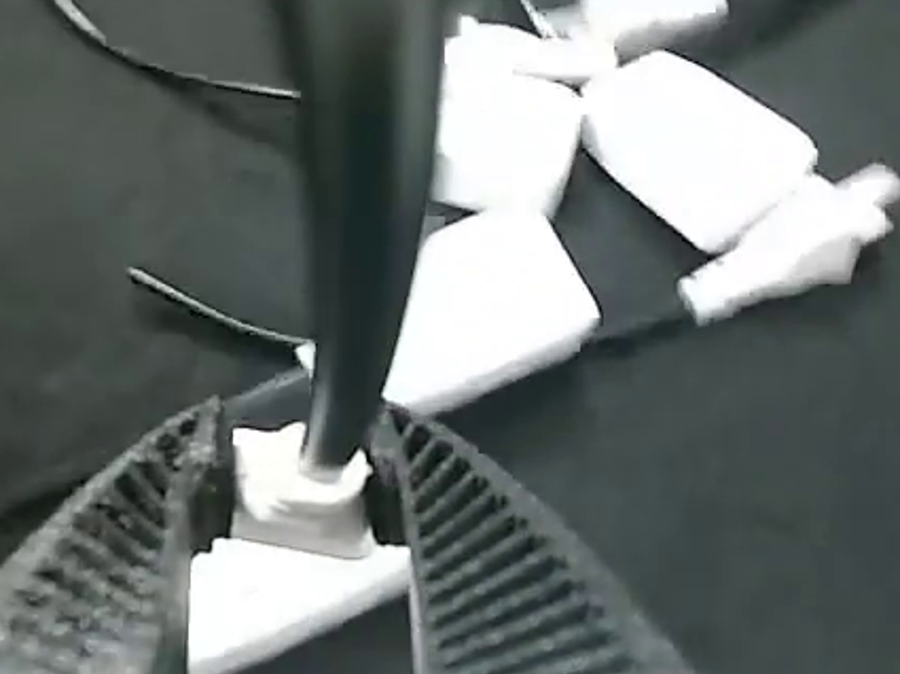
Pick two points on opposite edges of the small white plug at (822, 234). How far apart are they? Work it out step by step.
Actual span ≈ 5.5 cm
Edge pixels: (714, 322), (894, 177)
Span in the image = √((894 - 714)² + (322 - 177)²) = 231 px
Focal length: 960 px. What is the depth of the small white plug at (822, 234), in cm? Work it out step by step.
Depth = focal length × actual span / span in the image = 960 × 5.5 / 231 = 22.9 cm
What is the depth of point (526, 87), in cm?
23.0
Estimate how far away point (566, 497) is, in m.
0.19
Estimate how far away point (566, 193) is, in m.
0.24
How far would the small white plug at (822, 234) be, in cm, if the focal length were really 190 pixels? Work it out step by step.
Depth = focal length × actual span / span in the image = 190 × 5.5 / 231 = 4.5 cm
